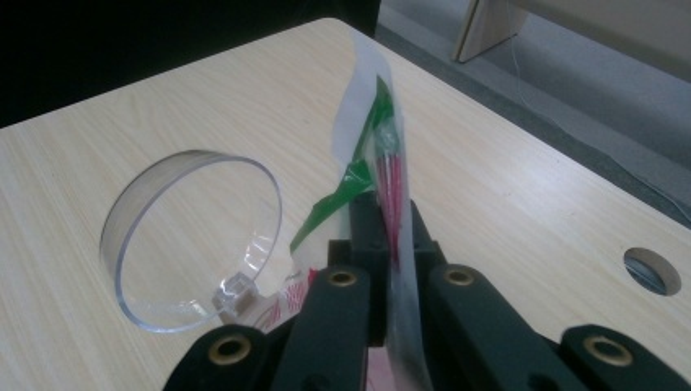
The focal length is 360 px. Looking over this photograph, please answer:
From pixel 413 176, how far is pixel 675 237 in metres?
0.269

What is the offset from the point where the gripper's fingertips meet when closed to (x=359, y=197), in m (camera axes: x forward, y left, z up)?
(0.002, 0.004, 0.006)

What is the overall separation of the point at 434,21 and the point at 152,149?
1.926m

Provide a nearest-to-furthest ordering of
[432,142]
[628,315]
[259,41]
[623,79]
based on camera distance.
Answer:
[628,315], [432,142], [259,41], [623,79]

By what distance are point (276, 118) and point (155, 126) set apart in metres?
0.132

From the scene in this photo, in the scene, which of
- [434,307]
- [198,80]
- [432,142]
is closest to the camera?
[434,307]

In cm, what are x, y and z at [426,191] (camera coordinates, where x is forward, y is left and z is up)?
(36.6, -8.4, 0.4)

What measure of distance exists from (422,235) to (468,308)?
2.7 centimetres

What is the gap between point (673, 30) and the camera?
115.6 centimetres

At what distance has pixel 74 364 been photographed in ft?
0.799

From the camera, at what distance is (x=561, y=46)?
1.883 meters

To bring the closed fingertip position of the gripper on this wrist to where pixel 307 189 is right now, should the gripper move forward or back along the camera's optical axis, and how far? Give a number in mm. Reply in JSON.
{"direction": "forward", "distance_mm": 242}

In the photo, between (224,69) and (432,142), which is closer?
(432,142)

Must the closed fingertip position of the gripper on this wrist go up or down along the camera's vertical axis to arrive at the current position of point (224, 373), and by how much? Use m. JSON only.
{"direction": "down", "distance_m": 0.020}

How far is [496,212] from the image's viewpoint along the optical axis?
1.168 feet

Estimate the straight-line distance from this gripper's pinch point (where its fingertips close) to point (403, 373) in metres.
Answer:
0.048

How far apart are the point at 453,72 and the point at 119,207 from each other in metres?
1.741

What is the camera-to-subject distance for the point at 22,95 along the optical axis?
20.79 inches

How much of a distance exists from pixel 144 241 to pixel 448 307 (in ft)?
1.014

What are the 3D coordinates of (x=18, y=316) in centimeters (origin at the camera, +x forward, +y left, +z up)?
(26.0, 24.1, -9.0)

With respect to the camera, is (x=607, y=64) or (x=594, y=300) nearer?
(x=594, y=300)

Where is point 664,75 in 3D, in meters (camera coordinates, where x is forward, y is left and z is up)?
(1.778, -1.611, 0.604)

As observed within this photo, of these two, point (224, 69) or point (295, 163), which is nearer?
point (295, 163)

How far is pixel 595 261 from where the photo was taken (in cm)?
32.9

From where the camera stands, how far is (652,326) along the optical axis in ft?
0.964

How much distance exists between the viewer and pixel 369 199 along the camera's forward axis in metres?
0.111

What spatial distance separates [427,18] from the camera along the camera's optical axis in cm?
194.9
